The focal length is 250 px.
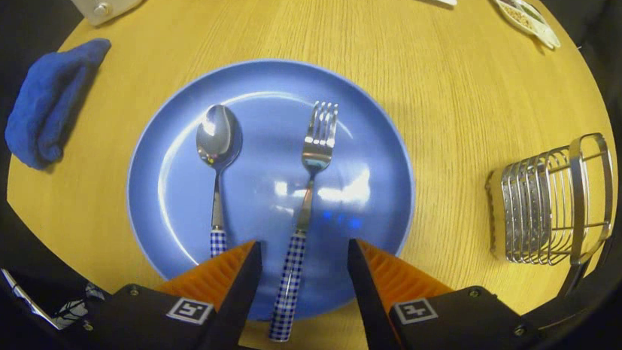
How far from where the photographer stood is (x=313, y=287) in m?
0.15

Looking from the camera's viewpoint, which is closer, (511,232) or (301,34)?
(511,232)

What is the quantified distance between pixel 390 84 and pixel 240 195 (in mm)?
162

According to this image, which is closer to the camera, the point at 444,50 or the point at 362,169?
the point at 362,169

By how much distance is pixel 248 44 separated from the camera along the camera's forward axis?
0.665 ft

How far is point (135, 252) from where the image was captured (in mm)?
171

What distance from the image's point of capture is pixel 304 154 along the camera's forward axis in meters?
0.17

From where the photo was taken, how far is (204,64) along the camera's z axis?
20.0cm

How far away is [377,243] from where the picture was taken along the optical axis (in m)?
0.16

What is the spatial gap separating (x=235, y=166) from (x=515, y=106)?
0.29 metres

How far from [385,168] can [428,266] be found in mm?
100

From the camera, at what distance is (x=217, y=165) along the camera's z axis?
0.17m

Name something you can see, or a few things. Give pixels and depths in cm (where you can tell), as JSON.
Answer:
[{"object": "wire cutlery holder", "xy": [549, 199]}, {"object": "small dish", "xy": [523, 16]}, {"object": "blue cloth", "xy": [48, 101]}, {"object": "spoon", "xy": [216, 148], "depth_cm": 16.6}, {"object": "fork", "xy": [312, 158], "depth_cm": 17.3}, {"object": "blue plate", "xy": [185, 199], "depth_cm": 16.5}]

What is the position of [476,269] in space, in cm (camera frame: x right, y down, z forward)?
(14.4, 10.1, 16.6)

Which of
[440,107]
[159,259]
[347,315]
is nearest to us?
[159,259]

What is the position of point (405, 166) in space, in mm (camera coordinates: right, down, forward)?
(63, -5, 156)

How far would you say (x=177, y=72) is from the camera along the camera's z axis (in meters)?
0.20

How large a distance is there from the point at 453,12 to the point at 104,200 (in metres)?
0.48
